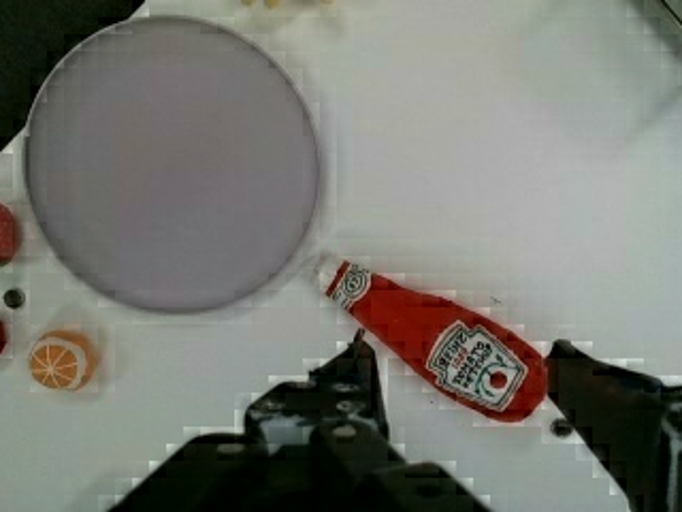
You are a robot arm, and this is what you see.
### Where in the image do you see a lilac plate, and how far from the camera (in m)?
(173, 161), 0.54 m

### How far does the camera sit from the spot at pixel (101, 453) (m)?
0.54

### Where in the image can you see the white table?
(516, 161)

